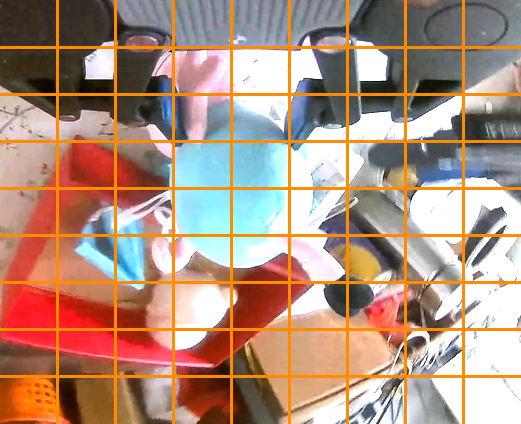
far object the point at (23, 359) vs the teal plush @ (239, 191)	point at (23, 359)
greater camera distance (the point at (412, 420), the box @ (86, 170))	point at (412, 420)
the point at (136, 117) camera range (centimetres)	8.5
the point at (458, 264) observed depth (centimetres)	31.1
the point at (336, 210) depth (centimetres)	41.0
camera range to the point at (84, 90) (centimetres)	7.4
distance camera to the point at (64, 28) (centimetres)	4.5
